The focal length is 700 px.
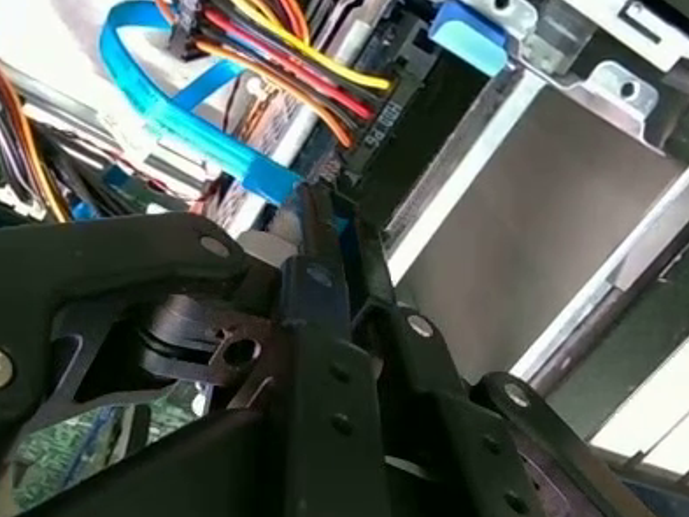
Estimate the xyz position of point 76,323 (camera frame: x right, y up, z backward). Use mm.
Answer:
(-36, -9, -90)

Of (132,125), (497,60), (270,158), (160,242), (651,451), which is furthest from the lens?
(651,451)

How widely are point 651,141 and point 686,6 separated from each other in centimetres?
3.2

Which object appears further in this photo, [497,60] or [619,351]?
[619,351]

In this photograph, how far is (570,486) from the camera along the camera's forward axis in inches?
4.38

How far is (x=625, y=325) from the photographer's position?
16.9 cm

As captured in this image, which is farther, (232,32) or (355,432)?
(232,32)

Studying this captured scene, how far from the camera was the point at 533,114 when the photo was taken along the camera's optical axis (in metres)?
0.28

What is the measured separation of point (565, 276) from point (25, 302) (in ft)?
0.56

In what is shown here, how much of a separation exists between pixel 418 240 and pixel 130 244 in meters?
0.09

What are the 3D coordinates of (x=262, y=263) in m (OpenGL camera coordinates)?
(-0.015, -0.001, -0.124)

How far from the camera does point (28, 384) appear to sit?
71 millimetres

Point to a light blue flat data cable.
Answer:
(177, 97)

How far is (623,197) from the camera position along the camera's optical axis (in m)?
0.20

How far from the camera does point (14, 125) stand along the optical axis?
23.1 cm

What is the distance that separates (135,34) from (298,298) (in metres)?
0.22

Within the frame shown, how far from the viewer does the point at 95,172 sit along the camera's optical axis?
0.26 m

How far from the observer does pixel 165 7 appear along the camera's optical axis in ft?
0.52
